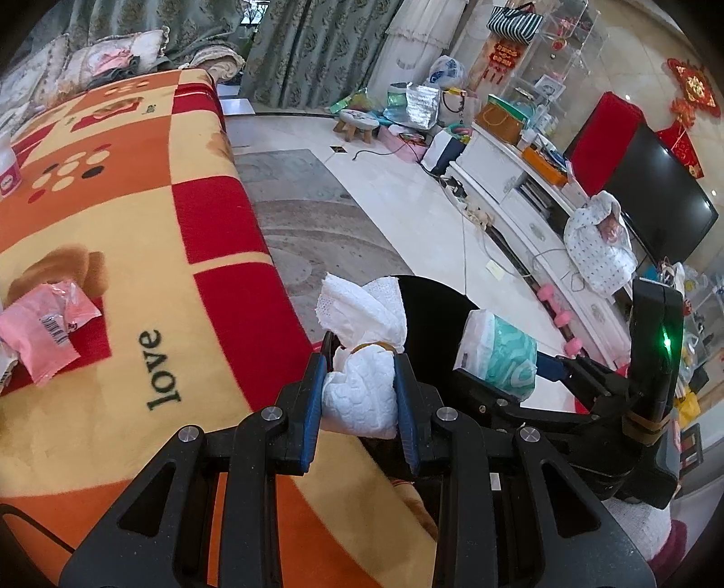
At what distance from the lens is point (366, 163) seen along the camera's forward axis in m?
1.604

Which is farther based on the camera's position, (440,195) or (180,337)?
(440,195)

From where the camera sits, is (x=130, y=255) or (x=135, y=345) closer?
(x=135, y=345)

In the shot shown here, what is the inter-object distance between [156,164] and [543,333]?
1553 mm

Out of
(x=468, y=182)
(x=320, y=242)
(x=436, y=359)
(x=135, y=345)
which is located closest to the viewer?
(x=135, y=345)

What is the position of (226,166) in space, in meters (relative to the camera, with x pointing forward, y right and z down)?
(0.294, -0.164, -0.161)

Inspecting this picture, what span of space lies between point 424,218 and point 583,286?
0.945 meters

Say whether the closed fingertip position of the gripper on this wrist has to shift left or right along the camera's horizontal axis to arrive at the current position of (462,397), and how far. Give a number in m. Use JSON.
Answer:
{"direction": "right", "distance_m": 0.059}

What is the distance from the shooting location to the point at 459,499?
1.84 inches

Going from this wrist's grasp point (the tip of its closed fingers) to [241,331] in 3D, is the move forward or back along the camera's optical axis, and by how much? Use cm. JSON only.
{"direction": "forward", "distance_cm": 5.6}

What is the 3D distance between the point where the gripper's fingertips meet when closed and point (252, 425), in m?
0.067

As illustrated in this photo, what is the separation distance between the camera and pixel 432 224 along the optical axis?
54.52 inches

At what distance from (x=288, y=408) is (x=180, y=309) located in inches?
5.82

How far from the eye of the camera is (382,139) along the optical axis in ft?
5.737

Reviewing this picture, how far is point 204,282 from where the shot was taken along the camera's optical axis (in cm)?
19.7

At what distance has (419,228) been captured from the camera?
132.3 cm

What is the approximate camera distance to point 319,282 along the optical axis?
3.025 feet

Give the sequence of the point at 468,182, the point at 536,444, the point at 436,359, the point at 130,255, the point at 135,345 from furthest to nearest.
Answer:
1. the point at 468,182
2. the point at 436,359
3. the point at 130,255
4. the point at 135,345
5. the point at 536,444

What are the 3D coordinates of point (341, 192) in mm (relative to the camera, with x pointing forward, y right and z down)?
(1321, -84, -509)

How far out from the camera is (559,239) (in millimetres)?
1165

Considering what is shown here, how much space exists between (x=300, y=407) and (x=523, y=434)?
70 mm

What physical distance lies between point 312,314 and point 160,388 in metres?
0.696

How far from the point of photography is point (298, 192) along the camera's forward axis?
1223 mm

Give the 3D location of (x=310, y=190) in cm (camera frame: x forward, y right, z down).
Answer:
(125.9, -22.8, -50.1)

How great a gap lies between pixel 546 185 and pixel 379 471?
1492mm

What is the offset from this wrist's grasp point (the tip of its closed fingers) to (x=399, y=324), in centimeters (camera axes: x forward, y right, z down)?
(0.4, 2.0, -2.0)
